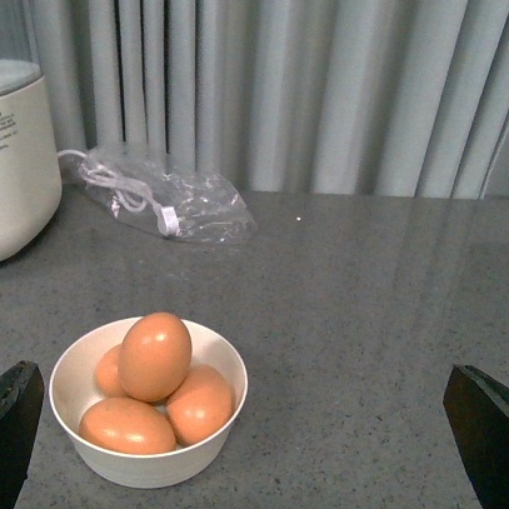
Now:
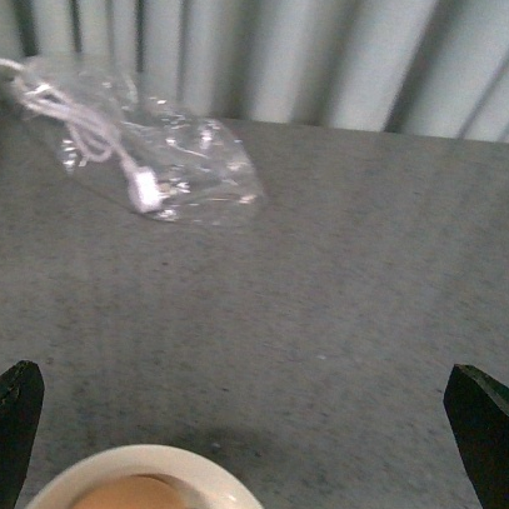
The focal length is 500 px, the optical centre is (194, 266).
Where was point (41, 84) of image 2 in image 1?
[98, 165]
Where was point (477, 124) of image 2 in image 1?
[427, 184]
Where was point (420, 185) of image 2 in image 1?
[381, 222]
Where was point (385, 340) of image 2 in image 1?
[344, 302]
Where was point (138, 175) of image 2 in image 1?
[163, 209]
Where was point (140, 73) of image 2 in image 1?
[168, 156]
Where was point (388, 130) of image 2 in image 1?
[357, 192]
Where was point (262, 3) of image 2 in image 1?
[251, 106]
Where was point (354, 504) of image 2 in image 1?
[311, 382]
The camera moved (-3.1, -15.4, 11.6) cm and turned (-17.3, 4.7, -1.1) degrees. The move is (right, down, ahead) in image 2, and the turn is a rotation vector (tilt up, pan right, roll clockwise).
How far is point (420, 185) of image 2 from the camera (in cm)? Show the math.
Match in image 1: (381, 222)
Lens distortion: small
Without the rotation = (381, 222) rotated by (17.3, -4.7, 1.1) degrees = (350, 68)
Disparity in y = 68 - 185 = -117 px
Pixels from centre = 68 - 266 = -198 px
Depth = (focal length * move down - pixels from centre * move ahead) / disparity = (500 * (-15.4) - (-198) * 11.6) / (-117) = (-7700 - (-2296.8)) / (-117) = -5403.2 / (-117) = 46.2 cm
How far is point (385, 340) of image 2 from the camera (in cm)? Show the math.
Match in image 1: (344, 302)
Lens distortion: small
Without the rotation = (344, 302) rotated by (17.3, -4.7, 1.1) degrees = (304, 152)
Disparity in y = 152 - 340 = -188 px
Pixels from centre = 152 - 266 = -114 px
Depth = (focal length * move down - pixels from centre * move ahead) / disparity = (500 * (-15.4) - (-114) * 11.6) / (-188) = (-7700 - (-1322.4)) / (-188) = -6377.6 / (-188) = 33.9 cm
